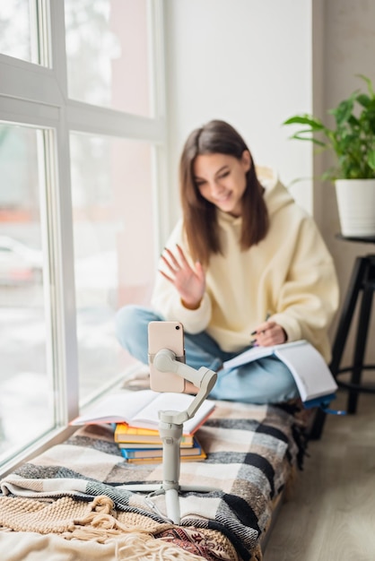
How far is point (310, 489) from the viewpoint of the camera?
2.09m

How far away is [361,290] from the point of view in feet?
9.15

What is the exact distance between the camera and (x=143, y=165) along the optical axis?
276 cm

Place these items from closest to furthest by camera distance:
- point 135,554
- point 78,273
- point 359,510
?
point 135,554
point 359,510
point 78,273

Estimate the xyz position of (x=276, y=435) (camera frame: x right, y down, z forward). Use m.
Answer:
(0.23, 0.40, 1.96)

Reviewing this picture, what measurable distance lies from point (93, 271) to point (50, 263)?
0.48 meters

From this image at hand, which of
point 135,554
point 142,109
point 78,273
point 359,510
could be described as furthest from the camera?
point 142,109

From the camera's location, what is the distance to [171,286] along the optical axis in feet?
7.85

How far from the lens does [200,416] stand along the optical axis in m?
1.90

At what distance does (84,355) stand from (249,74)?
45.5 inches

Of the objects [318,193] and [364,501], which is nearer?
[364,501]

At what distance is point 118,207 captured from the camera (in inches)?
103

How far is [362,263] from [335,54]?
867 mm

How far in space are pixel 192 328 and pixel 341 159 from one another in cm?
72

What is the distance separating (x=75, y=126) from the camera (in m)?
2.05

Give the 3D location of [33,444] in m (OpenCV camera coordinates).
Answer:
(-0.38, 0.41, 1.89)

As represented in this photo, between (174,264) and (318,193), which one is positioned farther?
(318,193)

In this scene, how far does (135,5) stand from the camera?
264 cm

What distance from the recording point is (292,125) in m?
2.70

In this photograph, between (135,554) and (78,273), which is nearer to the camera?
(135,554)

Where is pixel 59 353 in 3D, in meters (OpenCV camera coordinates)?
(-0.34, 0.19, 2.00)

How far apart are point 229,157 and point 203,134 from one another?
0.11m

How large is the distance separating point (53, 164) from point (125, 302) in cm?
86
